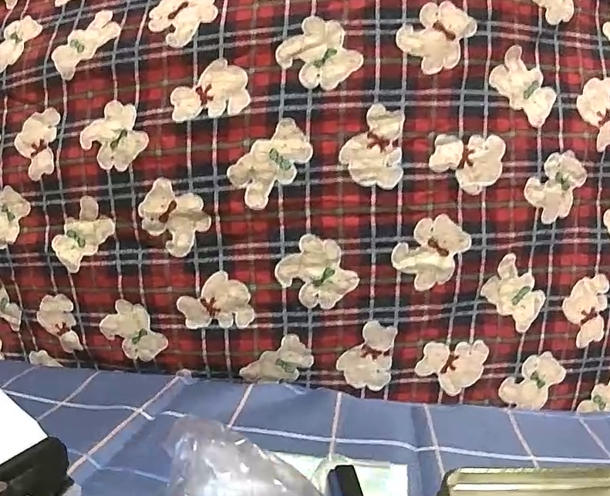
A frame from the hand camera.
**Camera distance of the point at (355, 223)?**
The camera is 0.439 meters from the point at (355, 223).

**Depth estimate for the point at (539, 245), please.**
The point at (539, 245) sits about 0.439 meters away.

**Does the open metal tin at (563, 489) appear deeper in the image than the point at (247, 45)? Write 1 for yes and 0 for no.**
0

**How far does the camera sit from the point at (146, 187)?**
0.441 meters, roughly.

